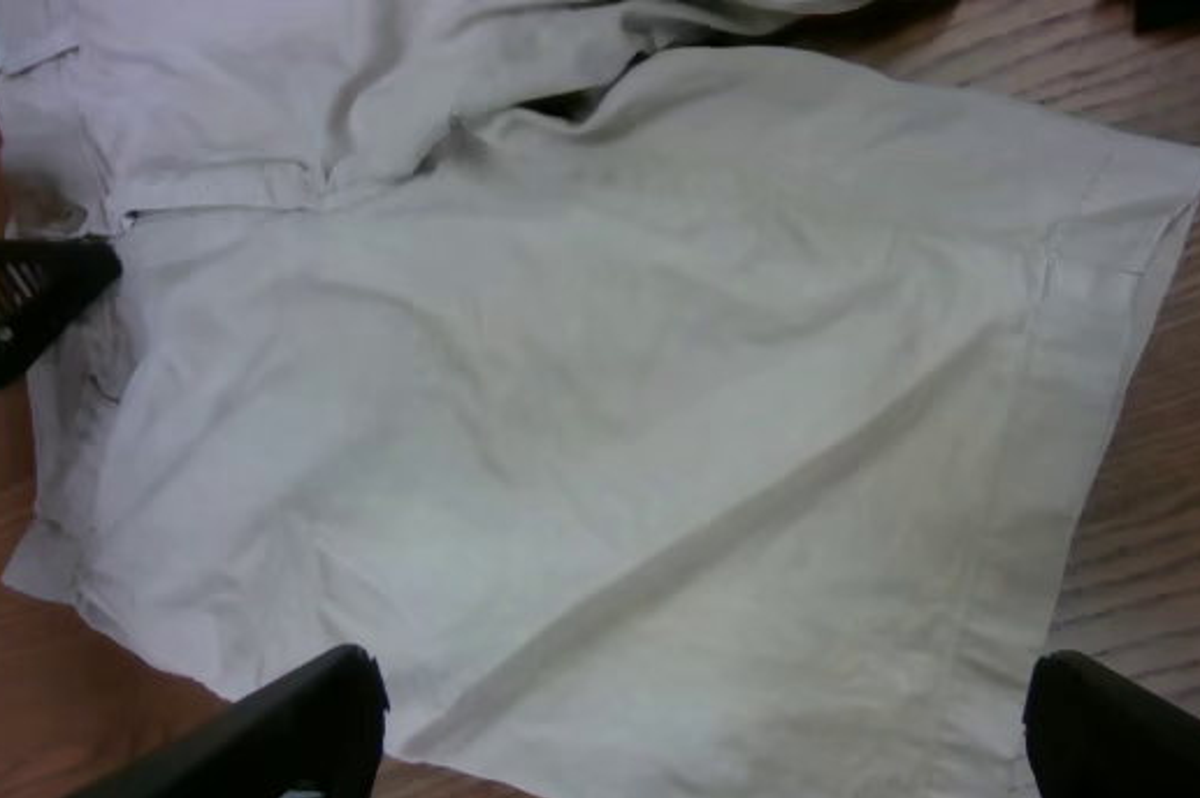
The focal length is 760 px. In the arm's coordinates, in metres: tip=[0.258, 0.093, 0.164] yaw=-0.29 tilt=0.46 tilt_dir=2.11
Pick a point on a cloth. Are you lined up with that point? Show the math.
Cloth: pixel (613, 421)
Going straight down, the gripper lands at: (883, 460)
Gap right in the image ≈ -0.104 m
Gap up in the image ≈ 0.009 m
Image right, in the arm's axes = (cos(yaw), sin(yaw)) = (cos(-0.29), sin(-0.29)) = (0.958, -0.286)
Image up, in the arm's axes = (-sin(yaw), cos(yaw)) = (0.286, 0.958)
Move = gap right × image right + gap up × image up = -0.104 × (0.958, -0.286) + 0.009 × (0.286, 0.958) = (-0.097, 0.038) m
Target = tip + move = (0.258, 0.093) + (-0.097, 0.038) = (0.161, 0.131) m
Distance to move = √((-0.097)² + 0.038²) = 0.104 m
Lined up (within 0.02 m)? 0.104 ≥ 0.02, so no
